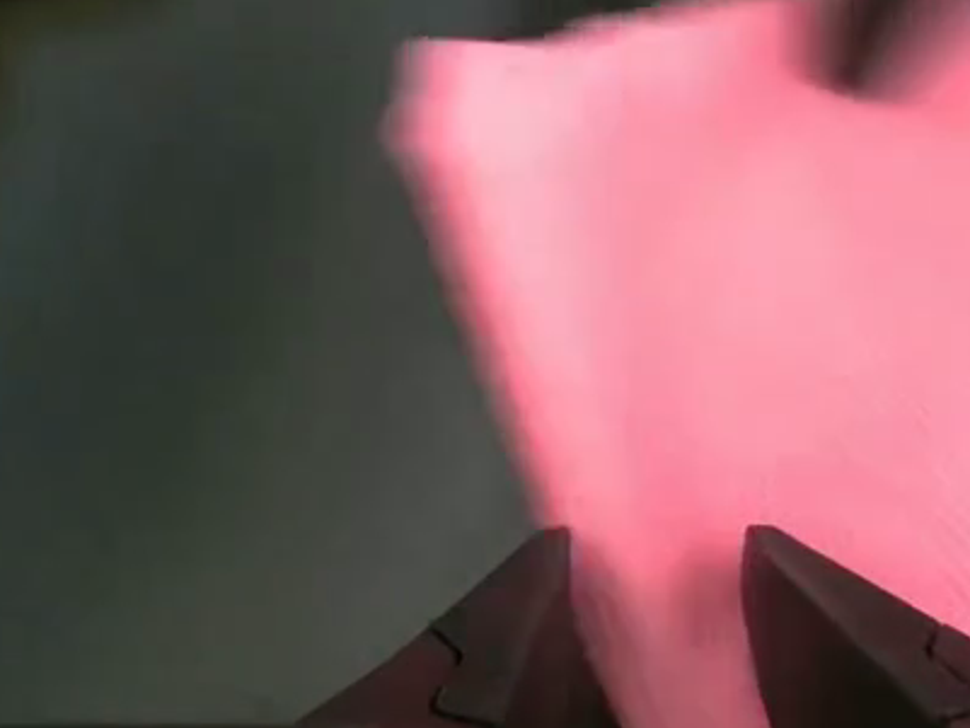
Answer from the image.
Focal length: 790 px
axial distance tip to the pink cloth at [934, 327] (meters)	0.025
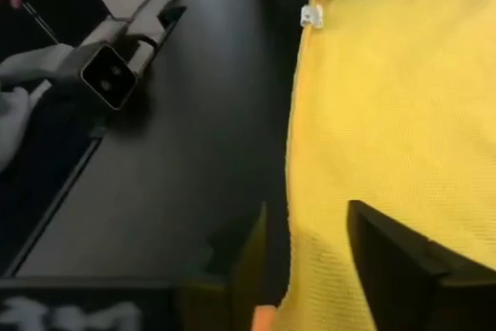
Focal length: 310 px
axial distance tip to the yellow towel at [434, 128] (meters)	0.080
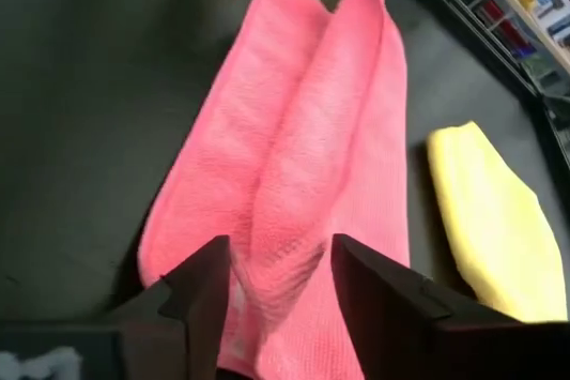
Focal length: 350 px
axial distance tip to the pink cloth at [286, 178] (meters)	0.048
